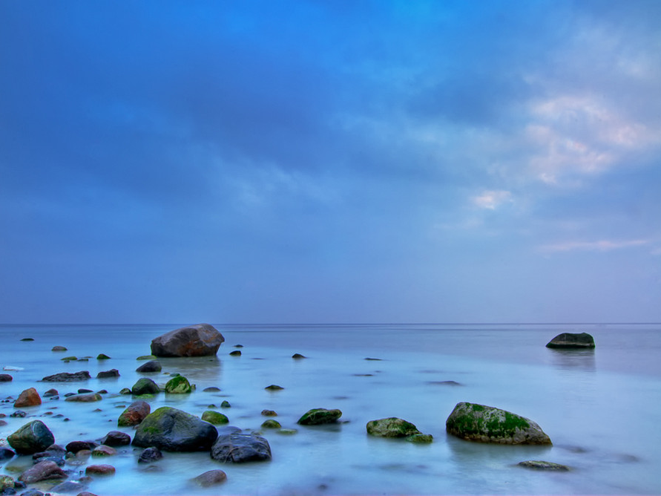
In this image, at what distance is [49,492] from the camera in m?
4.88

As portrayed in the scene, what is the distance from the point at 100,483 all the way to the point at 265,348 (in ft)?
97.5

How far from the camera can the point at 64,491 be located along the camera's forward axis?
16.3ft

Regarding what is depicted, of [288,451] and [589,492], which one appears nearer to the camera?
[589,492]

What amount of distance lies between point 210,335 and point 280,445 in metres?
18.9

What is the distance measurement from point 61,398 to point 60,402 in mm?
610

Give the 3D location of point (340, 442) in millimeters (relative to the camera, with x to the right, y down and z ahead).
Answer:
(155, 2866, 7172)

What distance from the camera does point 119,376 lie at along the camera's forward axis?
644 inches

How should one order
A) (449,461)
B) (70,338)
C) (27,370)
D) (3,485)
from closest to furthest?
1. (3,485)
2. (449,461)
3. (27,370)
4. (70,338)

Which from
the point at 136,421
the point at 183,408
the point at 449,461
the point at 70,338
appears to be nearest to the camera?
the point at 449,461

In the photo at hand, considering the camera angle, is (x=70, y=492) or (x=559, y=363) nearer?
(x=70, y=492)

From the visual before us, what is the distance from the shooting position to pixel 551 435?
781 centimetres

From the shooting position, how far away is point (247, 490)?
5.13 m

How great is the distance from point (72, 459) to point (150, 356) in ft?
62.0

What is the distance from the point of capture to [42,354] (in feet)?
91.3

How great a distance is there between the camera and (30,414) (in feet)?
30.1

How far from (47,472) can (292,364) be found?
16.5 metres

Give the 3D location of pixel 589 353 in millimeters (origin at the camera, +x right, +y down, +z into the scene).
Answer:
(15162, 6166, 28278)

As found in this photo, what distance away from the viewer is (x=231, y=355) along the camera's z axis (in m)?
26.7

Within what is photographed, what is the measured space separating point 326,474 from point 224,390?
7.54m

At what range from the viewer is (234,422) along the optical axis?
8582 millimetres

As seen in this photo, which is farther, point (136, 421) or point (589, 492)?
point (136, 421)

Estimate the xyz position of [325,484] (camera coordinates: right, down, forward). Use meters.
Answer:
(-0.06, 2.62, 5.40)
